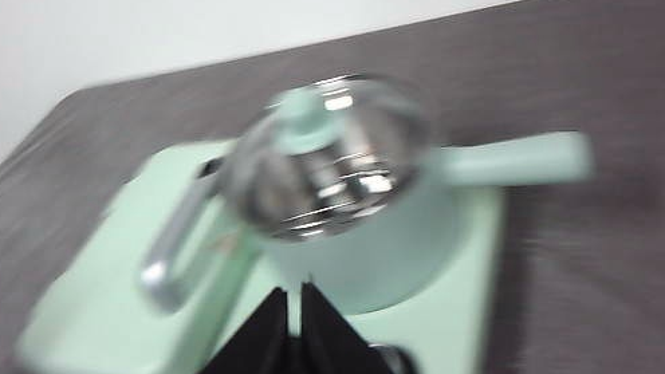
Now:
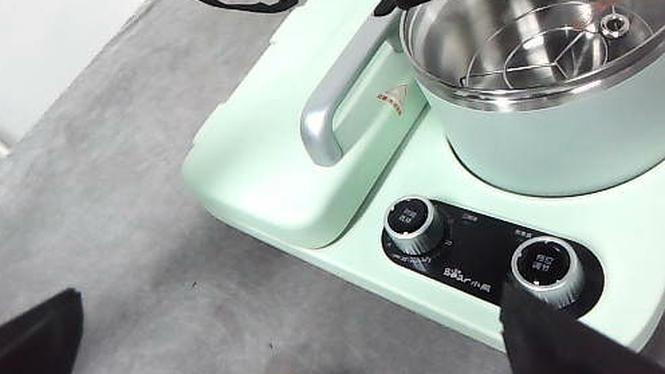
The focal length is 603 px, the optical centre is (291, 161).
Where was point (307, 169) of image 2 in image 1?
[148, 323]
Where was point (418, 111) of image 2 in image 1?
[249, 256]
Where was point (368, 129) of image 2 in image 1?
[205, 277]
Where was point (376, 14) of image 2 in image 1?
[201, 176]
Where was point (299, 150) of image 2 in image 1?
[138, 307]
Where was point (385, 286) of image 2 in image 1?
out of view
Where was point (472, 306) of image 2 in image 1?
out of view
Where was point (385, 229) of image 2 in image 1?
hidden
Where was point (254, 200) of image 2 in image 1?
[98, 365]
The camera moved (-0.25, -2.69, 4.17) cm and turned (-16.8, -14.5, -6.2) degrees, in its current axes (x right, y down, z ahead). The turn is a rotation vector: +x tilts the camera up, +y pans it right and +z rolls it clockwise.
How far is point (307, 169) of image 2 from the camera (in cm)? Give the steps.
Same point in image 1: (148, 323)
Lens distortion: small
Without the rotation = (148, 323) rotated by (16.8, 14.5, 6.2) degrees = (300, 133)
Disparity in y = 133 - 169 = -36 px
Pixels from centre = 133 - 161 = -28 px
Depth = (focal length · move down - pixels from centre · move ahead) / disparity = (603 · (-2.69) - (-28) · 4.17) / (-36) = (-1622.07 - (-116.76)) / (-36) = -1505.31 / (-36) = 41.8 cm
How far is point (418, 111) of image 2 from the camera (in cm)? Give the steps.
Same point in image 1: (249, 256)
Lens distortion: small
Without the rotation = (249, 256) rotated by (16.8, 14.5, 6.2) degrees = (403, 81)
Disparity in y = 81 - 111 = -30 px
Pixels from centre = 81 - 161 = -80 px
Depth = (focal length · move down - pixels from centre · move ahead) / disparity = (603 · (-2.69) - (-80) · 4.17) / (-30) = (-1622.07 - (-333.6)) / (-30) = -1288.47 / (-30) = 42.9 cm
